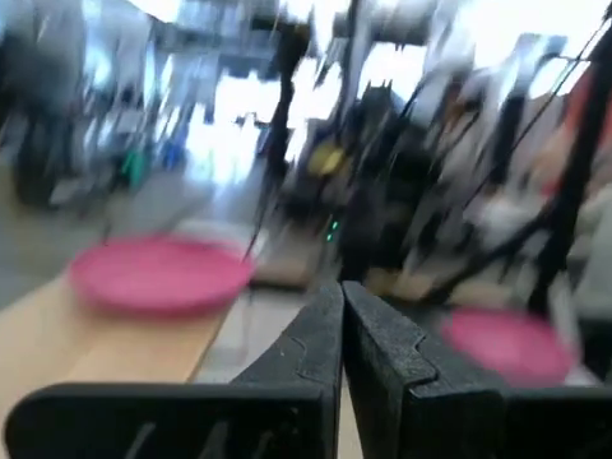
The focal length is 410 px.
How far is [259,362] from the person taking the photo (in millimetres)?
65

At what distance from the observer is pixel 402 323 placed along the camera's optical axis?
0.078 metres

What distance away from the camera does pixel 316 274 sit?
0.852 metres

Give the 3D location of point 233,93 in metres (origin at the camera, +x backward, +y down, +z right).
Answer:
(-3.894, -1.280, -0.681)

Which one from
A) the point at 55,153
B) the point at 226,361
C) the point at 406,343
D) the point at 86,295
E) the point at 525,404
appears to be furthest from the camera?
the point at 55,153

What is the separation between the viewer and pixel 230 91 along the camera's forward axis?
12.737ft

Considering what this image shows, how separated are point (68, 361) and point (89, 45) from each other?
13.652 ft

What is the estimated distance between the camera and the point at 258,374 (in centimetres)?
6.1

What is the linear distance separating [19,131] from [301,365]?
4.499m

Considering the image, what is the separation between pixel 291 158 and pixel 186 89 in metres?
3.100

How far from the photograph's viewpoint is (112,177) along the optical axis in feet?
12.837

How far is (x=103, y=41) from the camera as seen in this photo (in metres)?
3.681

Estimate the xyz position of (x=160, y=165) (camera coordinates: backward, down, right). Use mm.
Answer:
(-3986, -623, -1416)

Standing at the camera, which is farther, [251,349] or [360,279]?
[360,279]

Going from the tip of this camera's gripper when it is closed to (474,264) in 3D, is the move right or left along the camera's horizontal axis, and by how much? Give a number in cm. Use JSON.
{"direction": "right", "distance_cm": 31.1}

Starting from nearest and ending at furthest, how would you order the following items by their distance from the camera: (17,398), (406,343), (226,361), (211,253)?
(406,343) < (17,398) < (211,253) < (226,361)

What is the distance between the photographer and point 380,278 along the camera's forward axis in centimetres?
85.5

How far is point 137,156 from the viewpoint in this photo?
392.1 cm

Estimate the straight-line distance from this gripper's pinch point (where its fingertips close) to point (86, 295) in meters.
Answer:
0.326

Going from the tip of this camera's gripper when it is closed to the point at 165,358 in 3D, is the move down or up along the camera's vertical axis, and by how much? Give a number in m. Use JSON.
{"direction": "down", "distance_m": 0.083}

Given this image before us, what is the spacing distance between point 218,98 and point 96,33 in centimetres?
119.4

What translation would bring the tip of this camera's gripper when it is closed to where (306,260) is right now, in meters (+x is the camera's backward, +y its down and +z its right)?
(-0.813, 0.050, -0.008)

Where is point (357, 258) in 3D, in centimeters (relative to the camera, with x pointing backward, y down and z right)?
(-80.9, 5.6, 10.0)

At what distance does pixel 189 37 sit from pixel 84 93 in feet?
3.523

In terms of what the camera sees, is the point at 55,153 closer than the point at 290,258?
No

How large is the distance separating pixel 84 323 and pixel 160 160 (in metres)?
3.887

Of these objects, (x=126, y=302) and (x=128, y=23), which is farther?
(x=128, y=23)
